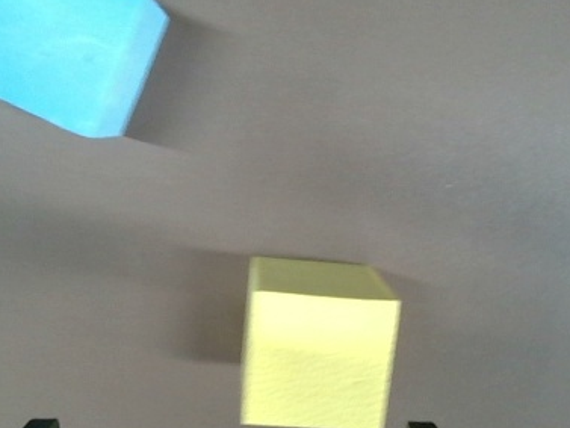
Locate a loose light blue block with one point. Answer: <53, 29>
